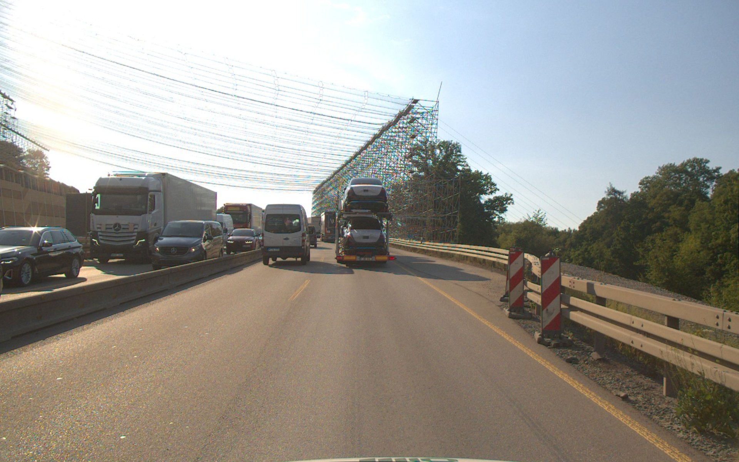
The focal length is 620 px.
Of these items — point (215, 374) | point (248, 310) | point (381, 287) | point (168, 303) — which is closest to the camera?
point (215, 374)

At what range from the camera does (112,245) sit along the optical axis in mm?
26472

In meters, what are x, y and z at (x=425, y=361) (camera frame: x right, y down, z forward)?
(0.59, 1.53, 7.42)

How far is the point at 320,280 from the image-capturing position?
19216 mm

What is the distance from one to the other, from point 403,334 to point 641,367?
3.35 m

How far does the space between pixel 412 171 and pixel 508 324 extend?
62.0 metres

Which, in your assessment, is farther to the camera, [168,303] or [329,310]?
[168,303]

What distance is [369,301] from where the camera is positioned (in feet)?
45.3

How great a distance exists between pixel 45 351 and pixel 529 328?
7.12 meters

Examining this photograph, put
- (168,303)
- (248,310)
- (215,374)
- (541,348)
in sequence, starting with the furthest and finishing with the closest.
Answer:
(168,303)
(248,310)
(541,348)
(215,374)

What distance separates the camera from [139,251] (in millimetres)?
26728

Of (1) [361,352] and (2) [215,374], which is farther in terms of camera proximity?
(1) [361,352]

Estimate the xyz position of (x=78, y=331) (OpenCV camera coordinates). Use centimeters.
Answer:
(-451, 151, 943)

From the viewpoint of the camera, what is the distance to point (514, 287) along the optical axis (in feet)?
39.3

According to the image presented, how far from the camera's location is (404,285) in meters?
18.2

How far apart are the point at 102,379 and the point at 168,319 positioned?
4448 mm

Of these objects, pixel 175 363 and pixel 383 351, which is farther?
pixel 383 351

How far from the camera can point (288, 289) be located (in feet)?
53.5

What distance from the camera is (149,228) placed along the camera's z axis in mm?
26918

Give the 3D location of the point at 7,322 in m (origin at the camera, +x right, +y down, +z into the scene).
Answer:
(-5.03, 1.23, 8.48)

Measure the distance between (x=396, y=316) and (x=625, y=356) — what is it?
4.37 meters

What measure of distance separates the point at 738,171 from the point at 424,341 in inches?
3107

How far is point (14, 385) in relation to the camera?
6079 mm
